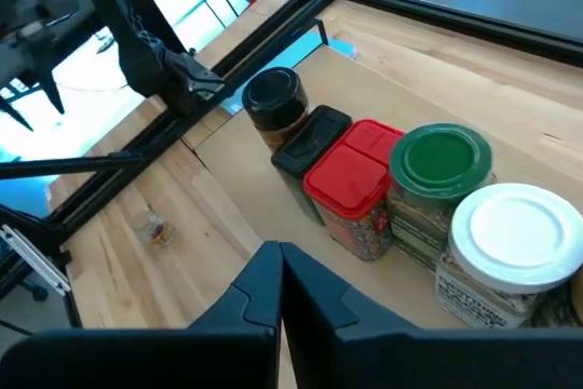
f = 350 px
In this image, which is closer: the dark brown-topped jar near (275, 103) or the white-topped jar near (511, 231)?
the white-topped jar

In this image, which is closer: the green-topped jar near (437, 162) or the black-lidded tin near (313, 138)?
the green-topped jar

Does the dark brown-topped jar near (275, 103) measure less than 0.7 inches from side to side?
no

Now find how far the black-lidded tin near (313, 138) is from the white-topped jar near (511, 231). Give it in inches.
~5.1 inches

